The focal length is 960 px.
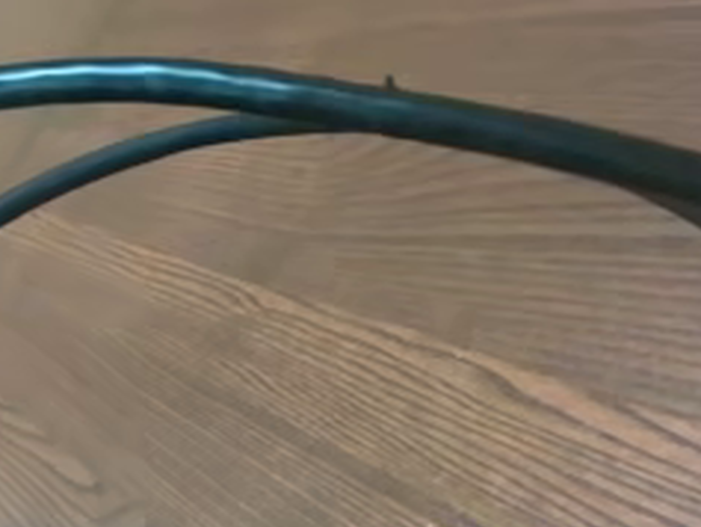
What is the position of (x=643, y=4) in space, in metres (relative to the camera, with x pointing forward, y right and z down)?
(0.557, 0.149, -0.137)

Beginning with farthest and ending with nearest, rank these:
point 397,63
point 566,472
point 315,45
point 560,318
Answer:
point 315,45 → point 397,63 → point 560,318 → point 566,472

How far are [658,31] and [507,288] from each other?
15.8cm

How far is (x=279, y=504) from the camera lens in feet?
1.667

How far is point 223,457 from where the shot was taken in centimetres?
55.1

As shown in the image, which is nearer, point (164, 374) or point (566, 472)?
point (566, 472)

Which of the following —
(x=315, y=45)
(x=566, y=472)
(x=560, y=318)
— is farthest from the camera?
(x=315, y=45)

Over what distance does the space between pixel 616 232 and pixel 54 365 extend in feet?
1.415

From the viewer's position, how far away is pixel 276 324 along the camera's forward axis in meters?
0.590

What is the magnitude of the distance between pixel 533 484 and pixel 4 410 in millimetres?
461

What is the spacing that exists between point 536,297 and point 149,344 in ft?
0.938

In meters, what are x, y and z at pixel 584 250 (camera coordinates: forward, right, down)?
(0.488, 0.106, -0.006)

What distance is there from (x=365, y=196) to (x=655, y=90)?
0.170m

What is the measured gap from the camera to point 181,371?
0.618 meters

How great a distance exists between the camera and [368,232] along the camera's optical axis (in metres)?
0.586

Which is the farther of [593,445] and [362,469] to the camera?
[362,469]

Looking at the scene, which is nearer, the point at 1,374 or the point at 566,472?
the point at 566,472

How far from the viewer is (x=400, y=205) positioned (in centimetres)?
58.2

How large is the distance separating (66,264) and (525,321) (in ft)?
1.480

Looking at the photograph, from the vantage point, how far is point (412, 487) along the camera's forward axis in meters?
0.466

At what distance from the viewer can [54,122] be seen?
98.0 centimetres

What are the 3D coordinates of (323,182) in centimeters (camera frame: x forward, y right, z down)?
(63.9, -2.0, -5.3)

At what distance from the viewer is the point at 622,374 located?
0.439 m
